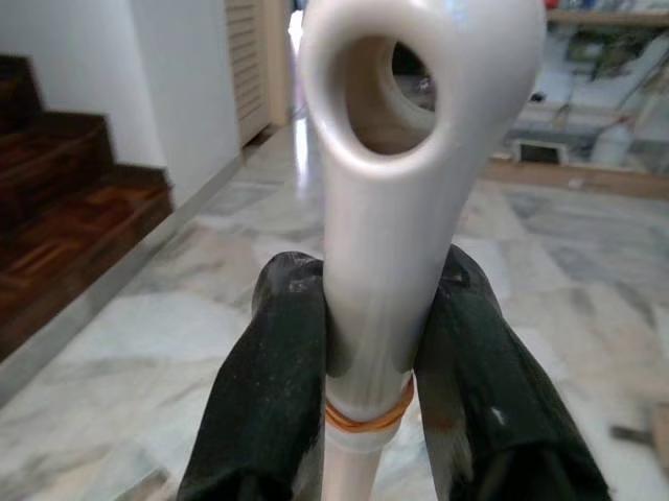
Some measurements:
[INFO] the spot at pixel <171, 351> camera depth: 1.04 m.
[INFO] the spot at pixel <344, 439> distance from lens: 0.11 m.
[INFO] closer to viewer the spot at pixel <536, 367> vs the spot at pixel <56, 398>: The spot at pixel <536, 367>.
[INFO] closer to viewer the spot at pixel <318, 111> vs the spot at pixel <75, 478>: The spot at pixel <318, 111>.
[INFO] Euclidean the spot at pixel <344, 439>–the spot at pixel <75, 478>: 0.94 m.
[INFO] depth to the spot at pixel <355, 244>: 0.07 m.
